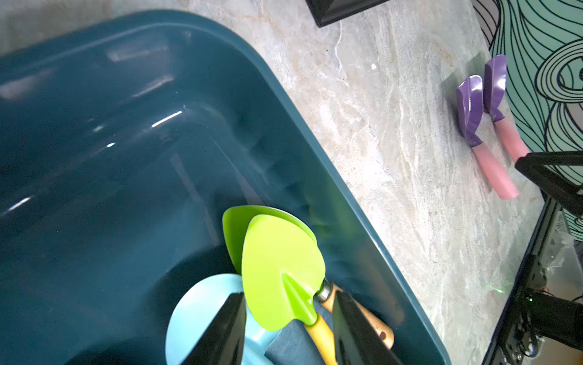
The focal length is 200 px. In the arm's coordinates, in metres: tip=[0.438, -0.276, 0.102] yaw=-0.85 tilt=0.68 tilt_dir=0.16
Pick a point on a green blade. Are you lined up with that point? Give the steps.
Green blade: pixel (284, 270)
Where the gripper would land if lowered vertically: (257, 266)
Error right in the image: about 0.022 m
Error up in the image: about -0.006 m
Image right, in the arm's axes = (cos(yaw), sin(yaw)) = (cos(-0.85), sin(-0.85)) = (0.660, -0.751)
Image up, in the arm's axes = (-sin(yaw), cos(yaw)) = (0.751, 0.660)
Move = error right * image right + error up * image up = 0.022 * (0.660, -0.751) + (-0.006) * (0.751, 0.660) = (0.010, -0.020) m
New position = tip + move = (0.438, -0.276) + (0.010, -0.020) = (0.448, -0.296) m
Distance to move = sqrt(0.010^2 + (-0.020)^2) = 0.022 m
Lined up (within 0.02 m)? 0.022 >= 0.02, so no
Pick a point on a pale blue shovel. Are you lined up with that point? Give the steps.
Pale blue shovel: pixel (197, 308)
Where the gripper would land if lowered vertically: (257, 266)
Error right in the image: about -0.038 m
Error up in the image: about -0.027 m
Image right, in the arm's axes = (cos(yaw), sin(yaw)) = (cos(-0.85), sin(-0.85)) = (0.660, -0.751)
Image up, in the arm's axes = (-sin(yaw), cos(yaw)) = (0.751, 0.660)
Move = error right * image right + error up * image up = -0.038 * (0.660, -0.751) + (-0.027) * (0.751, 0.660) = (-0.045, 0.011) m
New position = tip + move = (0.438, -0.276) + (-0.045, 0.011) = (0.393, -0.265) m
Distance to move = sqrt((-0.045)^2 + 0.011^2) = 0.046 m
Lined up (within 0.02 m)? 0.046 >= 0.02, so no
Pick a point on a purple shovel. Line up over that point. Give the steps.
Purple shovel: pixel (470, 99)
Where the gripper would land if lowered vertically: (257, 266)
Error right in the image: about 0.339 m
Error up in the image: about 0.192 m
Image right, in the arm's axes = (cos(yaw), sin(yaw)) = (cos(-0.85), sin(-0.85)) = (0.660, -0.751)
Image up, in the arm's axes = (-sin(yaw), cos(yaw)) = (0.751, 0.660)
Move = error right * image right + error up * image up = 0.339 * (0.660, -0.751) + 0.192 * (0.751, 0.660) = (0.368, -0.128) m
New position = tip + move = (0.438, -0.276) + (0.368, -0.128) = (0.806, -0.404) m
Distance to move = sqrt(0.368^2 + (-0.128)^2) = 0.390 m
Lined up already (within 0.02 m)? 0.390 >= 0.02, so no
